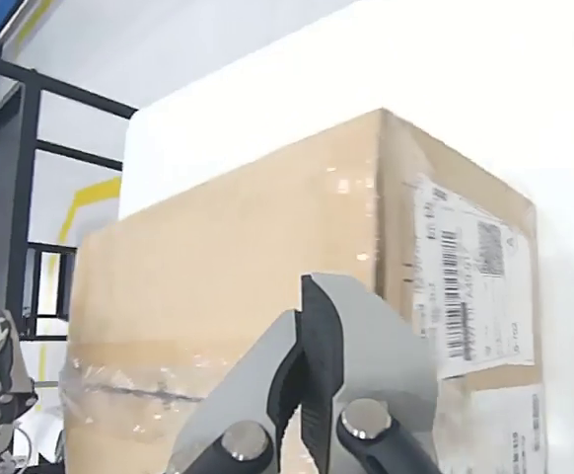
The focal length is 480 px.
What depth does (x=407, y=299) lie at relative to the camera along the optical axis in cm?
18.4

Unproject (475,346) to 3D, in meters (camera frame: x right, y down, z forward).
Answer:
(0.089, 0.054, 0.216)

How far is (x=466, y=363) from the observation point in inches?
8.20

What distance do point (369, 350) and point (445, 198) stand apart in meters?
0.13

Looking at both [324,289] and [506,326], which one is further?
[506,326]

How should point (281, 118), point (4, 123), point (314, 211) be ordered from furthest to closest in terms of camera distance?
point (4, 123) > point (281, 118) > point (314, 211)

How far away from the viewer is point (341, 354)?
0.10 meters

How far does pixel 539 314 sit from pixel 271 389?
237 millimetres

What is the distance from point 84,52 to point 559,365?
2854 millimetres

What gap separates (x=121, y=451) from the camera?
0.31 metres

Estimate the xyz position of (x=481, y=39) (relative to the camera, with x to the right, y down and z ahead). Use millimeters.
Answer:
(136, -135, 331)

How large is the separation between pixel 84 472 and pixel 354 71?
384 millimetres

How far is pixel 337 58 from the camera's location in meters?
0.44

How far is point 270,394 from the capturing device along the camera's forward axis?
9.8 centimetres

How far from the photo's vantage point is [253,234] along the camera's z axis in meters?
0.23

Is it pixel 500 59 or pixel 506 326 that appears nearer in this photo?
pixel 506 326

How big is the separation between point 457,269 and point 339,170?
2.79 inches

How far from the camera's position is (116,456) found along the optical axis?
0.31m

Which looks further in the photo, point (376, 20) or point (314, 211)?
point (376, 20)

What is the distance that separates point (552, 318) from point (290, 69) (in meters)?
0.34

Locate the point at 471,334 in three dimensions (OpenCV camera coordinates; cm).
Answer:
(8.7, 4.8, 21.4)

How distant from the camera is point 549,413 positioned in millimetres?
264

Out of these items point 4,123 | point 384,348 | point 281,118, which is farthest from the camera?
point 4,123
